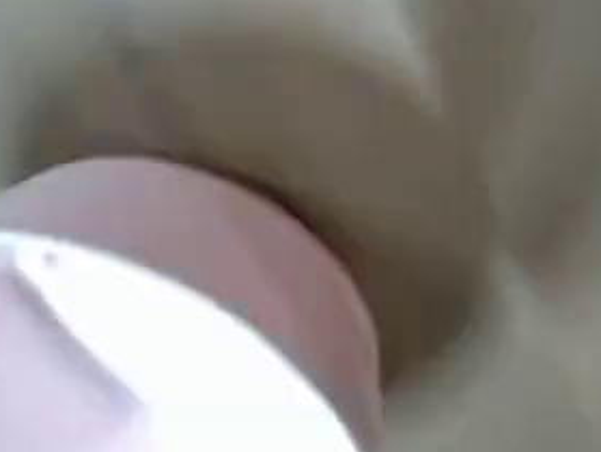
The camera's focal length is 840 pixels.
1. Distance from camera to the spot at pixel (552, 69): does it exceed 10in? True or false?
False
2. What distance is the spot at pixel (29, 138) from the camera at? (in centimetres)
About 19.3cm from the camera.
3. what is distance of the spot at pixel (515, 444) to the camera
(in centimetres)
Roughly 20.6cm.
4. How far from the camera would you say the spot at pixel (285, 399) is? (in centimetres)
The depth is 21.4cm.
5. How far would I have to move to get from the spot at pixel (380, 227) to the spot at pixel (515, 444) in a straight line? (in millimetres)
It comes to 72mm.
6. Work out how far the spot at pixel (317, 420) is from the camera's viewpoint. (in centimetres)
The spot at pixel (317, 420) sits about 20.2cm away.
